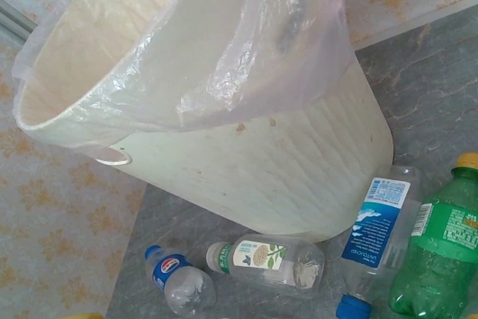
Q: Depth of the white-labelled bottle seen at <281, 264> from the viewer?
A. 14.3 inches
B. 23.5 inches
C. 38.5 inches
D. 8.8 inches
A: A.
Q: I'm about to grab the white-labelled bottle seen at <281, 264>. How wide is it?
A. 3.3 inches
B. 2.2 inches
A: B.
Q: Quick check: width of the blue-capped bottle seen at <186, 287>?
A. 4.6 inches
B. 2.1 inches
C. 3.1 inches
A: B.
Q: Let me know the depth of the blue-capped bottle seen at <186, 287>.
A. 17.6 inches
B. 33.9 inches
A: A.
